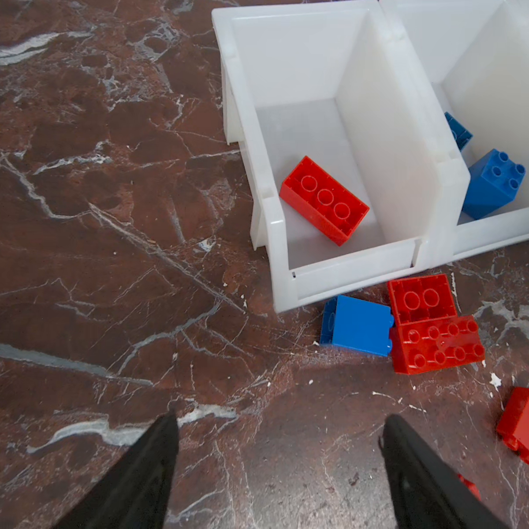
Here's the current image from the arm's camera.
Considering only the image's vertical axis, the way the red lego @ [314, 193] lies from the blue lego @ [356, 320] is up.
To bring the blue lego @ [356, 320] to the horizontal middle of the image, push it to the left.
